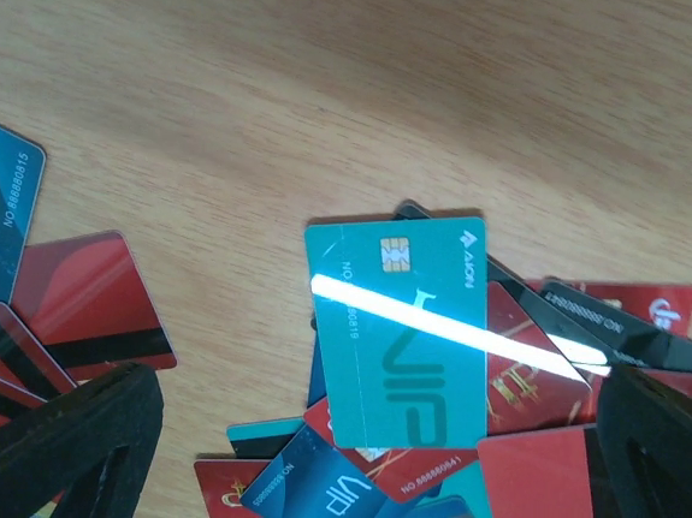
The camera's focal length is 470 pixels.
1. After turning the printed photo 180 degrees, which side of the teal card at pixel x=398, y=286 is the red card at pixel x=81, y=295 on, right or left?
Right.
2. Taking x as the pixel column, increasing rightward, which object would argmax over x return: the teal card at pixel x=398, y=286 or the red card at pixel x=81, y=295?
The teal card.
